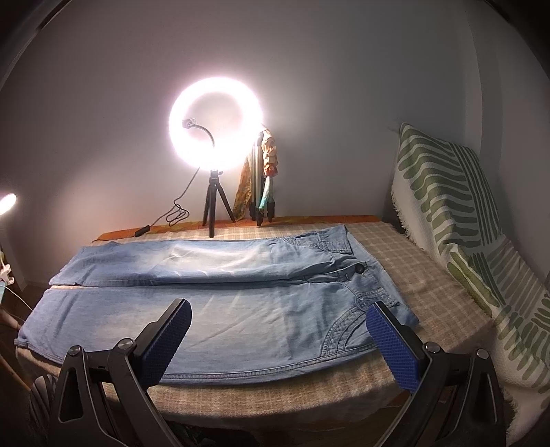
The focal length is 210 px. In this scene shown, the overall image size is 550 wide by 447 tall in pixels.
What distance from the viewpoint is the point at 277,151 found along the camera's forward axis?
0.657m

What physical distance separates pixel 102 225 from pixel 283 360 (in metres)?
0.868

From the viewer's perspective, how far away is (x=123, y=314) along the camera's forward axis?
1.066ft

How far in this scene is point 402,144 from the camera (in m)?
0.625

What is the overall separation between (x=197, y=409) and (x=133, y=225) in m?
0.724

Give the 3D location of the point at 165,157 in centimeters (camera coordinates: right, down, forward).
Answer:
(-36.5, -26.9, 60.8)

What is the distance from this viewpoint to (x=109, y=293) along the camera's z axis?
370mm

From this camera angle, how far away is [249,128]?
549 millimetres

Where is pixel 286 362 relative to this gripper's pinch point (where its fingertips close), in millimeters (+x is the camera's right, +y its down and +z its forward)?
(18, 148, 145)

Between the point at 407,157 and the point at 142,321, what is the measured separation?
2.991 ft

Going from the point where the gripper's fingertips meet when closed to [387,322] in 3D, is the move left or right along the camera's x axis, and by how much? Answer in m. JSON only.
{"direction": "right", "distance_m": 0.053}

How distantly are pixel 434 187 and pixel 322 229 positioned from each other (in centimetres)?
41.5

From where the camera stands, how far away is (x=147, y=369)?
0.058m

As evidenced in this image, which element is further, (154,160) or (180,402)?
(154,160)

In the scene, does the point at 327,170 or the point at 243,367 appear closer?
the point at 243,367

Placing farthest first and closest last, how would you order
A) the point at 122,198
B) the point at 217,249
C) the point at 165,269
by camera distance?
1. the point at 122,198
2. the point at 217,249
3. the point at 165,269

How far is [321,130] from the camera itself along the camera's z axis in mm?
637

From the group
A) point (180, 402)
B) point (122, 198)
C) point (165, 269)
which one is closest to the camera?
point (180, 402)

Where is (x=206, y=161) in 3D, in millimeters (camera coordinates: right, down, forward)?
(-194, -221, 561)

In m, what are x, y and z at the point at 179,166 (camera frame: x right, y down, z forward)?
(-0.317, -0.238, 0.631)

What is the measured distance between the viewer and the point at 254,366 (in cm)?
26.9

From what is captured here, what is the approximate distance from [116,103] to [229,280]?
2.376 ft

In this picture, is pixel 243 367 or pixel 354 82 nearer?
pixel 243 367

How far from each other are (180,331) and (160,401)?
24.2cm

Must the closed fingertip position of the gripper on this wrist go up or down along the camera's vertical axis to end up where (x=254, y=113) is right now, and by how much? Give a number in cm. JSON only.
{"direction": "up", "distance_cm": 38.7}

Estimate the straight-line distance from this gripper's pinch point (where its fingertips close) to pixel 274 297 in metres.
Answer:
0.283

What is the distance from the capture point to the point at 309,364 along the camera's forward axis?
26.8 centimetres
